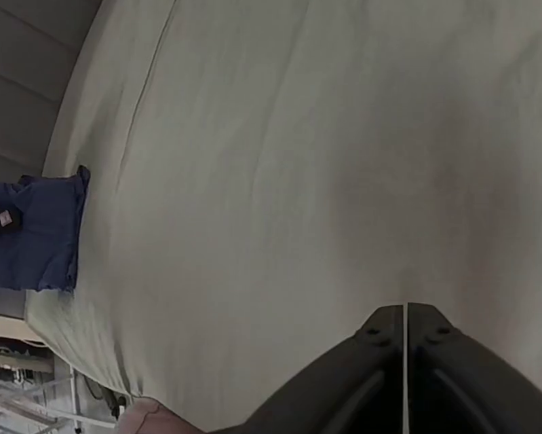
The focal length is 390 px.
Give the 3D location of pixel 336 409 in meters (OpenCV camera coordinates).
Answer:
(0.010, 0.039, 0.071)

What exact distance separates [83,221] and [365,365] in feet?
1.86

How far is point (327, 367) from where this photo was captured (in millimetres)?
84

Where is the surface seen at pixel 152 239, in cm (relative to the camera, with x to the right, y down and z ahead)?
(-11.7, 2.4, 37.9)

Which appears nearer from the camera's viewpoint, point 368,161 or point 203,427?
point 368,161

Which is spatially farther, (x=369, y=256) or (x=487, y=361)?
(x=369, y=256)

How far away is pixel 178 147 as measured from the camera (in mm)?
375

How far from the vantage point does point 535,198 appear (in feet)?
0.49

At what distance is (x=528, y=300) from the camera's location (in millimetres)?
146

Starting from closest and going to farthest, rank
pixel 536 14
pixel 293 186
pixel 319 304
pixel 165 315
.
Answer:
pixel 536 14, pixel 319 304, pixel 293 186, pixel 165 315

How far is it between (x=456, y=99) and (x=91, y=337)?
510mm

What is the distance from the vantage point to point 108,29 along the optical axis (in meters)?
0.73

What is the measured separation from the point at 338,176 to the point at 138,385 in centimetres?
30.8

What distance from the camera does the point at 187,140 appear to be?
14.31 inches

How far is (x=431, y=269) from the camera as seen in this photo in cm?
18.2

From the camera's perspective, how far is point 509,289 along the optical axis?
0.15 m

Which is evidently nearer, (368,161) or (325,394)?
(325,394)

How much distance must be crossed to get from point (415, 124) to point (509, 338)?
4.93 inches

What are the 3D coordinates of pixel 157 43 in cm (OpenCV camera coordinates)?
(-16.8, -22.3, 48.7)

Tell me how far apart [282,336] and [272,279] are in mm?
38

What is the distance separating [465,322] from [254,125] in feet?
0.68

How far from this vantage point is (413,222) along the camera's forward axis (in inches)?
7.59

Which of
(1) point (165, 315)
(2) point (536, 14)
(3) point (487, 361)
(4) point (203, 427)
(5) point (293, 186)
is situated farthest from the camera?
(1) point (165, 315)
